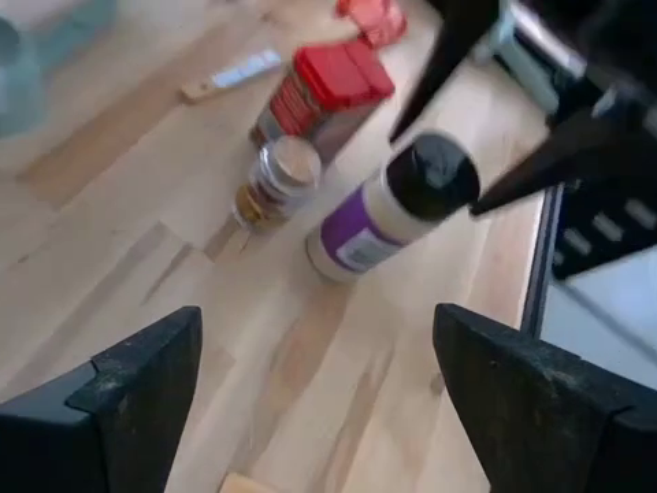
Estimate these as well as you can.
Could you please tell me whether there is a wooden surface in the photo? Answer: Yes, there is a wooden surface in the photo.
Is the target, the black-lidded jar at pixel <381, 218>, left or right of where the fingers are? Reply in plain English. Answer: Easy: right.
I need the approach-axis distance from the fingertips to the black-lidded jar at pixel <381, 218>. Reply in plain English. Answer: About 5 inches along the axis.
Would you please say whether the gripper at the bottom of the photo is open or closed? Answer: Open
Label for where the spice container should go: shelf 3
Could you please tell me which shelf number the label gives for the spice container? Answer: The label gives shelf 3 for the spice container.
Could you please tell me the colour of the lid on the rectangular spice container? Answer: Red
